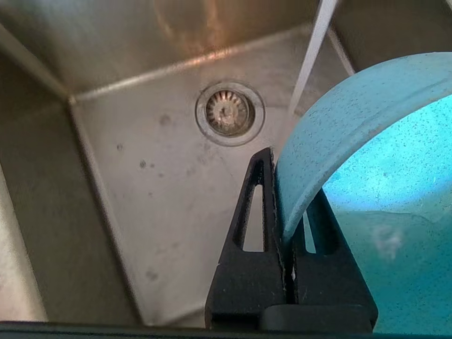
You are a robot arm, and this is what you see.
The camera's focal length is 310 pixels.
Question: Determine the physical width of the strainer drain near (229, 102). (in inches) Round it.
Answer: 5 in wide.

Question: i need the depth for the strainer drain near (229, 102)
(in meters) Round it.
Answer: That's 0.52 m.

